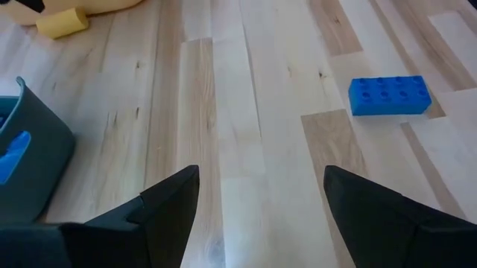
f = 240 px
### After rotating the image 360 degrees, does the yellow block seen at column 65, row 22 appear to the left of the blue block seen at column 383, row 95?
yes

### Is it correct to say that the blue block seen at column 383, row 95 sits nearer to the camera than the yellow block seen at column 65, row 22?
yes

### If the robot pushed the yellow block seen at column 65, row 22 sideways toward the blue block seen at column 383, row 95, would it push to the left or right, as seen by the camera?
right

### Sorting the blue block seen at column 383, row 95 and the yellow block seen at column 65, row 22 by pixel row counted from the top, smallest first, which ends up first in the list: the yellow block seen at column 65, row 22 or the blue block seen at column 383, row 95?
the yellow block

